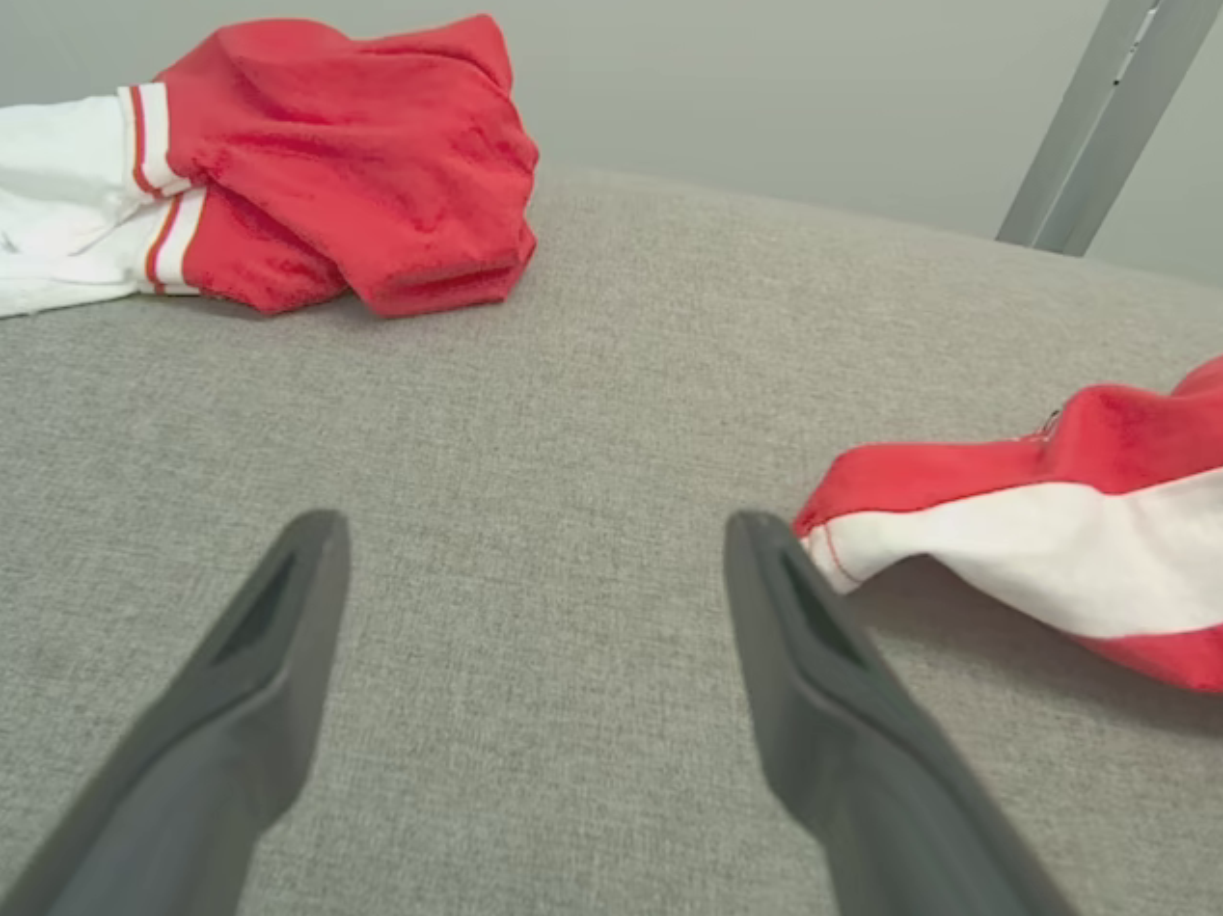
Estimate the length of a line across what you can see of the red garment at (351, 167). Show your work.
Physical span ≈ 13.1 cm
Edges: (133, 171), (534, 164)
Span in the image = √((534 − 133)² + (171 − 164)²) = 401 px
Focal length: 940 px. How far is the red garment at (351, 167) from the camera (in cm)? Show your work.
Distance from the camera = focal length × physical span / span in the image = 940 × 13.1 / 401 = 30.7 cm
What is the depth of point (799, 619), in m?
0.089
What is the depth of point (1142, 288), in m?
0.409
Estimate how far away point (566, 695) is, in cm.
20.3
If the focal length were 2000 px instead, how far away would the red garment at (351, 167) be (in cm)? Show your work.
Distance from the camera = focal length × physical span / span in the image = 2000 × 13.1 / 401 = 65.3 cm
